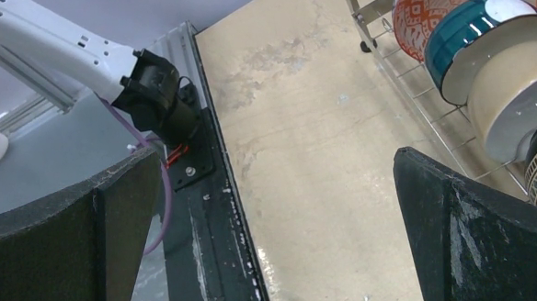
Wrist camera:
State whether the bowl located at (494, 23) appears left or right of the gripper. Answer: right
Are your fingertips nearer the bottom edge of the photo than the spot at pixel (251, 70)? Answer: yes
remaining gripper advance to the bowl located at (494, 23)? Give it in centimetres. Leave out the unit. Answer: 18.4
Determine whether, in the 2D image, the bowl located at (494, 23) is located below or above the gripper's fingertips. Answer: above
